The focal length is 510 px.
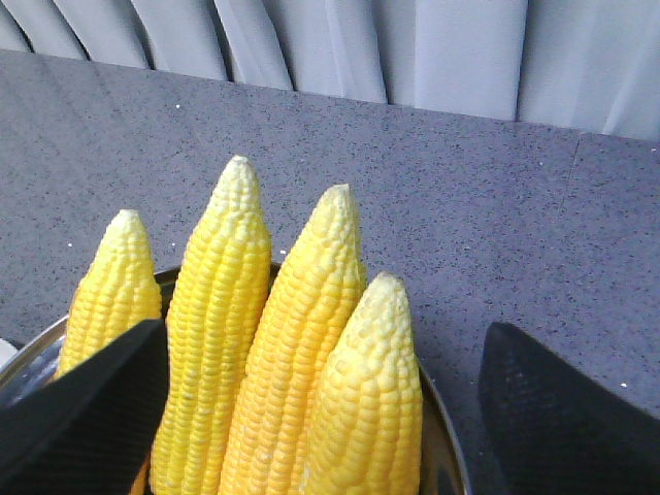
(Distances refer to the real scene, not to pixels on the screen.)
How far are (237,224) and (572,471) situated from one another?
6.37 inches

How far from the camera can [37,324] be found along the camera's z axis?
1.453 ft

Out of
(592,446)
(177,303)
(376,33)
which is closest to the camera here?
(592,446)

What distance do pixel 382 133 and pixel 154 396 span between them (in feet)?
1.437

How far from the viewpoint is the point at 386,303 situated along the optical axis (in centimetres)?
18.1

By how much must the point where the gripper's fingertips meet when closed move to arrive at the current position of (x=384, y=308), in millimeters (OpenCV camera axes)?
(19, -3, 61)

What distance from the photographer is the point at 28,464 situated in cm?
6.6

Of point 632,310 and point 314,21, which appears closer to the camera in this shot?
point 632,310

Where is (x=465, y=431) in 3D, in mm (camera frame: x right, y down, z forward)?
(86, 125, 323)

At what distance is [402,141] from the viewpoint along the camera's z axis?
1.651ft

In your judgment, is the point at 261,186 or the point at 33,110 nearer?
the point at 261,186

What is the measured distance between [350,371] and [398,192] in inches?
11.68

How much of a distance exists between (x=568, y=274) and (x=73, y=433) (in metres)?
0.371

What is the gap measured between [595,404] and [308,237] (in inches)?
5.43

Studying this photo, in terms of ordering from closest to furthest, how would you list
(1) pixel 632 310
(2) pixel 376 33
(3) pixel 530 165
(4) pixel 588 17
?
(1) pixel 632 310 < (4) pixel 588 17 < (3) pixel 530 165 < (2) pixel 376 33

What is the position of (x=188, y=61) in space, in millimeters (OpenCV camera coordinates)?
(-174, -213, 637)

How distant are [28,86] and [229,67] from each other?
313 mm

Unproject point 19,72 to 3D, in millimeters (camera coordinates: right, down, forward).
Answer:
(-452, -235, 753)

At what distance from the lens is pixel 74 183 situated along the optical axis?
561 millimetres

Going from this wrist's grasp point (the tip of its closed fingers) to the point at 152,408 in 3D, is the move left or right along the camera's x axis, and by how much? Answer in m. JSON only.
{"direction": "left", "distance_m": 0.038}

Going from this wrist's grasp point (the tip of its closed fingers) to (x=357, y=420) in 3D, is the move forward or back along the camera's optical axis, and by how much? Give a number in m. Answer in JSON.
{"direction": "forward", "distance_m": 0.058}

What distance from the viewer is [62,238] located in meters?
0.508

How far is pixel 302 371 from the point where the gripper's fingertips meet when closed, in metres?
0.089

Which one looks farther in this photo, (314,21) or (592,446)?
(314,21)

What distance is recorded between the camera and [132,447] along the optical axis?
10.1 centimetres

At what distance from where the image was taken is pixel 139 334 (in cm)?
10.5

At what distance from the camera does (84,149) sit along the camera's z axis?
23.59 inches
